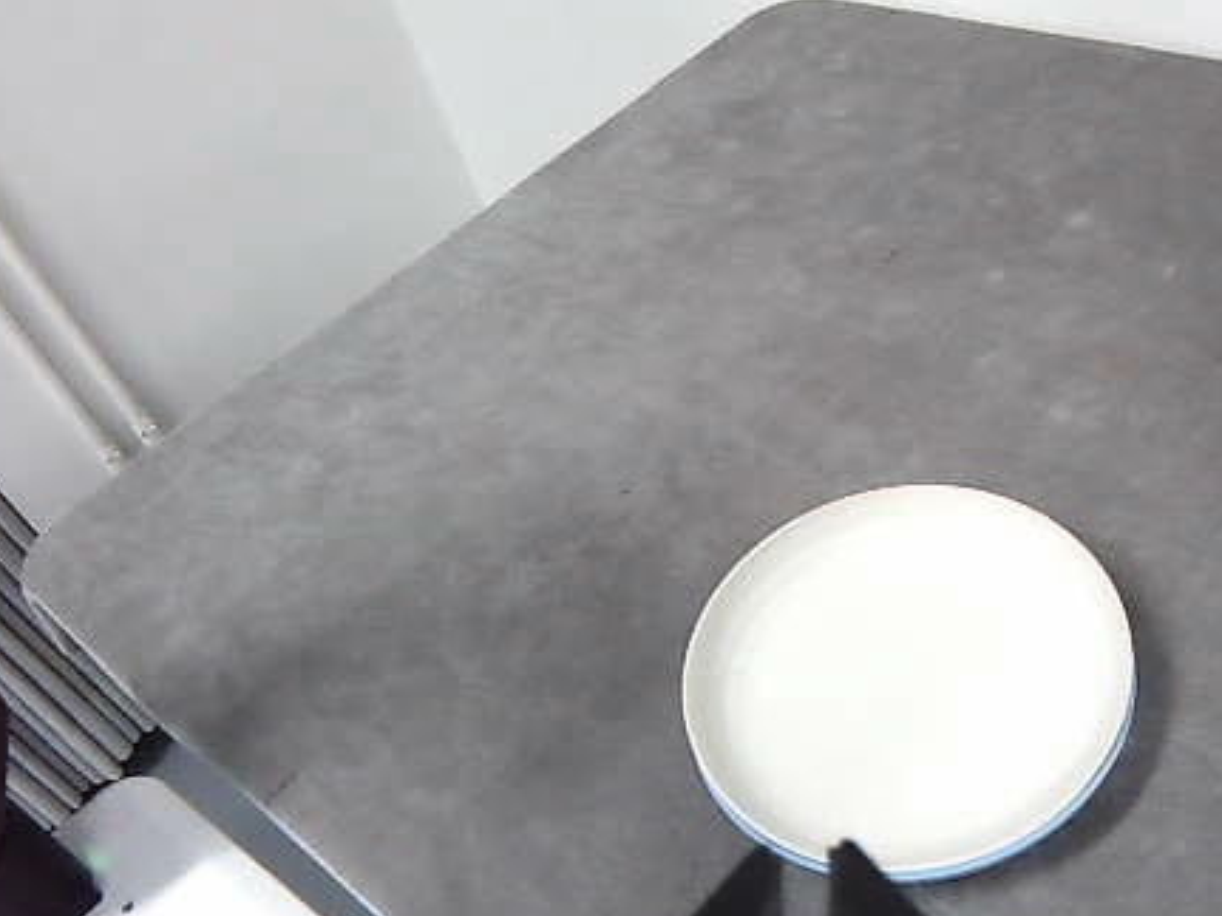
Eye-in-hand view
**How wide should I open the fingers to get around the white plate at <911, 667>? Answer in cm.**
20.3 centimeters

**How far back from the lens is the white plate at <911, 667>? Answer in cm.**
58.7 centimeters

